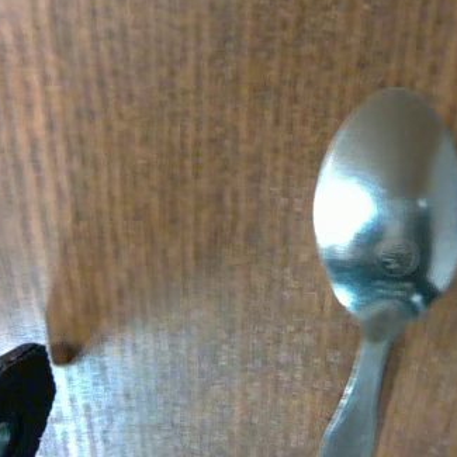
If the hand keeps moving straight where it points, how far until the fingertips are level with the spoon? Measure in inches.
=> 0.2 inches
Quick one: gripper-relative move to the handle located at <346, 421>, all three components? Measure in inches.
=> 0.7 inches to the right, 0.8 inches down and 0.1 inches forward
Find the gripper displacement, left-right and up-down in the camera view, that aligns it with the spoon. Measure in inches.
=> 0.9 inches to the right and 1.4 inches up
